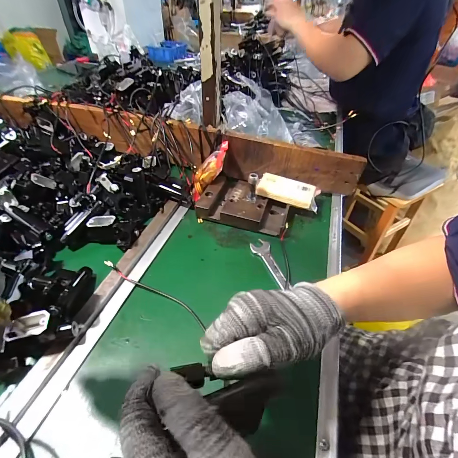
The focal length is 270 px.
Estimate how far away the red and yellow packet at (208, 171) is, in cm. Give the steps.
Edge pixels: (227, 140), (194, 202)
True size ≈ 12.8 cm
Apparent size = √((227 − 194)² + (202 − 140)²) = 70 px
Distance from the camera = focal length × true size ÷ apparent size = 270 × 12.8 ÷ 70 = 49.4 cm
